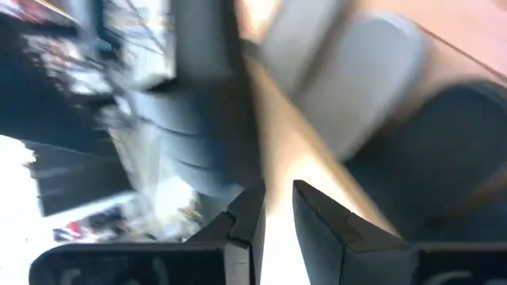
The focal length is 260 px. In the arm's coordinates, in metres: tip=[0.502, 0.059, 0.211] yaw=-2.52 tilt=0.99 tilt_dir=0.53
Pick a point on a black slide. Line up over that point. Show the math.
Black slide: pixel (420, 169)
Going straight down, the gripper lands at: (452, 135)
Error right in the picture ≈ -0.019 m
Error up in the picture ≈ -0.035 m
Picture right, in the arm's axes = (cos(yaw), sin(yaw)) = (cos(-2.52), sin(-2.52)) = (-0.813, -0.582)
Picture up, in the arm's axes = (-sin(yaw), cos(yaw)) = (0.582, -0.813)
Move = error right * picture right + error up * picture up = -0.019 * (-0.813, -0.582) + (-0.035) * (0.582, -0.813) = (-0.005, 0.040) m
Target = tip + move = (0.502, 0.059) + (-0.005, 0.040) = (0.497, 0.099) m
Distance to move = sqrt((-0.005)^2 + 0.040^2) = 0.040 m
Lined up before the move (within 0.02 m)? 0.040 >= 0.02, so no
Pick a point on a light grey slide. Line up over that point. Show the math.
Light grey slide: pixel (368, 74)
Going straight down, the gripper lands at: (452, 135)
Error right in the picture ≈ -0.077 m
Error up in the picture ≈ 0.047 m
Picture right, in the arm's axes = (cos(yaw), sin(yaw)) = (cos(-2.52), sin(-2.52)) = (-0.813, -0.582)
Picture up, in the arm's axes = (-sin(yaw), cos(yaw)) = (0.582, -0.813)
Move = error right * picture right + error up * picture up = -0.077 * (-0.813, -0.582) + 0.047 * (0.582, -0.813) = (0.090, 0.007) m
Target = tip + move = (0.502, 0.059) + (0.090, 0.007) = (0.592, 0.066) m
Distance to move = sqrt(0.090^2 + 0.007^2) = 0.090 m
Lined up before the move (within 0.02 m)? 0.090 >= 0.02, so no
